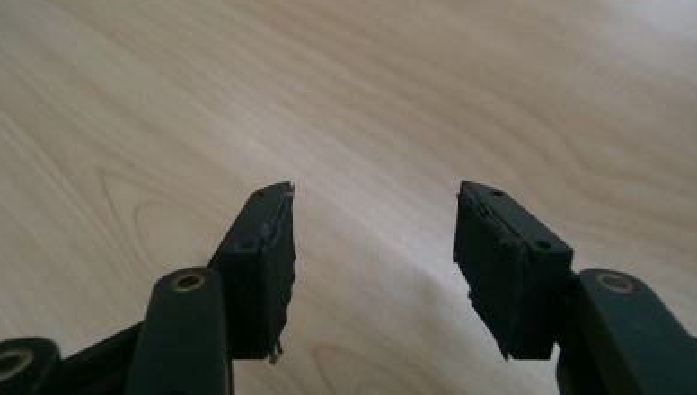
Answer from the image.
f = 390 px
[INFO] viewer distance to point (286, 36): 20 cm.
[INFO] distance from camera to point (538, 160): 16 cm.
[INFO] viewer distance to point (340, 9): 20 cm.
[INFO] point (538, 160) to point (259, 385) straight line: 14 cm.
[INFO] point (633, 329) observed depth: 6 cm.
